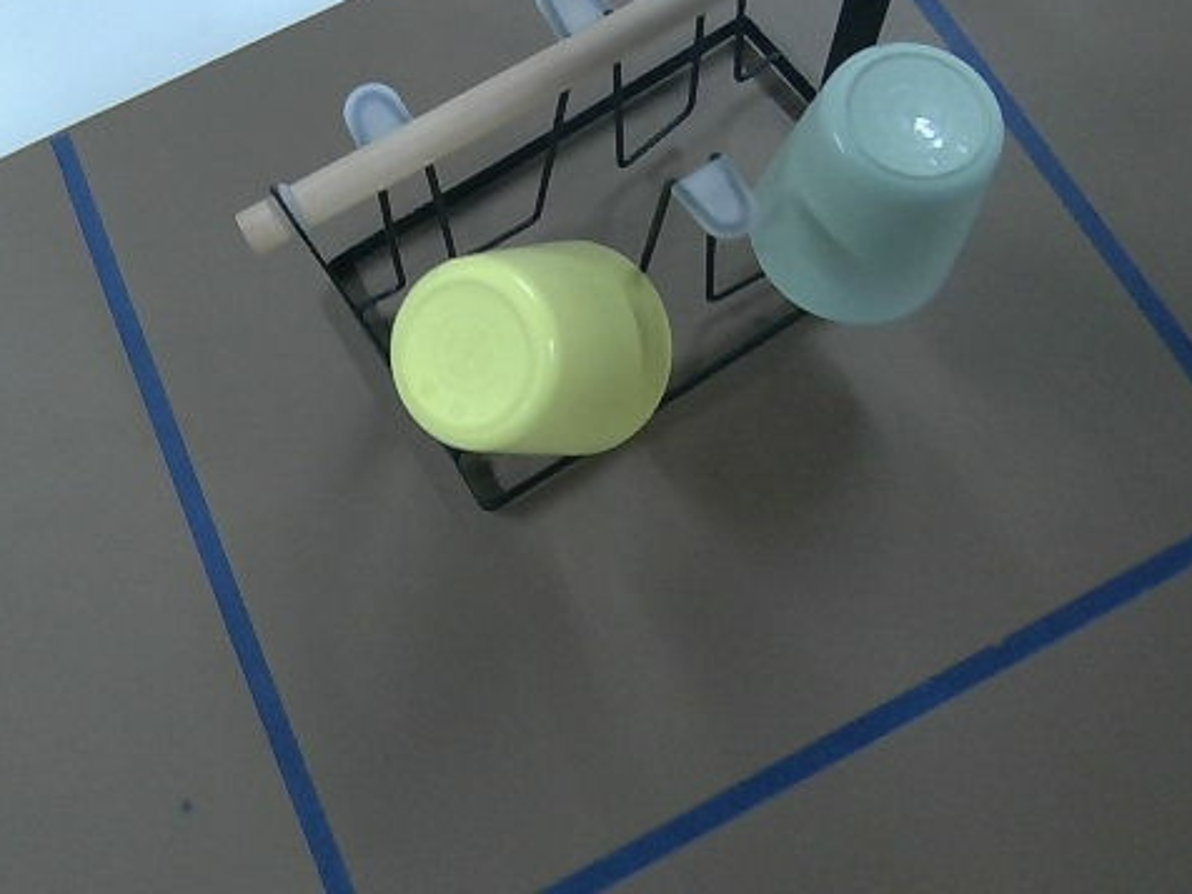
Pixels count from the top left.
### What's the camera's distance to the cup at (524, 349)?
The distance from the camera to the cup at (524, 349) is 34.2 cm.

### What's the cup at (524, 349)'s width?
The cup at (524, 349) has a width of 6.3 cm.

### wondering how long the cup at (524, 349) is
Along its longest axis, the cup at (524, 349) measures 9.0 cm.

